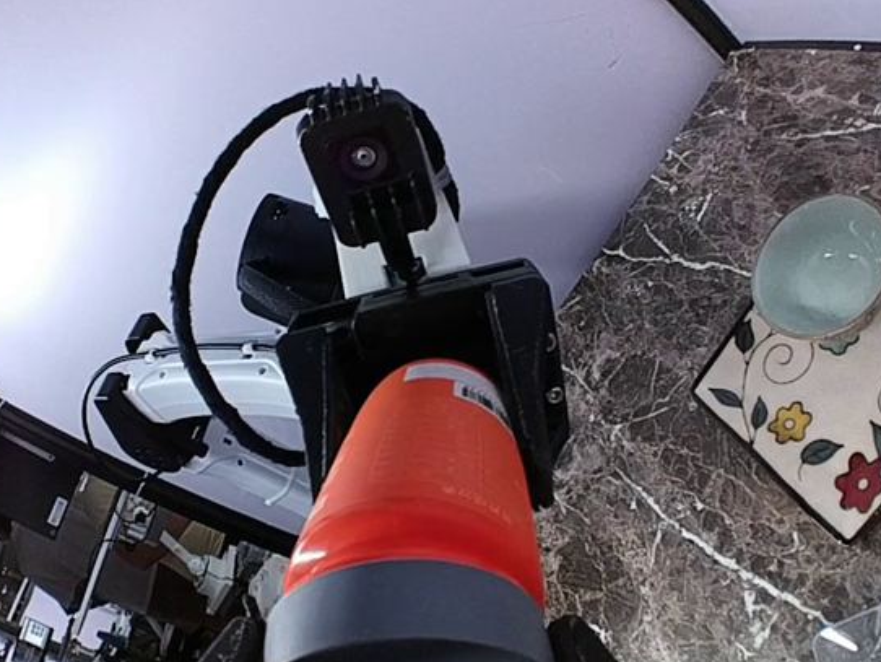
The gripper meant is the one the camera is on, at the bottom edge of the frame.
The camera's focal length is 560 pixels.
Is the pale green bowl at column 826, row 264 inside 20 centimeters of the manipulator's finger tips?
no
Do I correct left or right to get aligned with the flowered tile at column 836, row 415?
right
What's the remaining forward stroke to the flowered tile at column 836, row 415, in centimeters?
20.4
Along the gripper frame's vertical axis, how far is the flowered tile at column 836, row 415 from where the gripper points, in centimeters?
down: 8.0
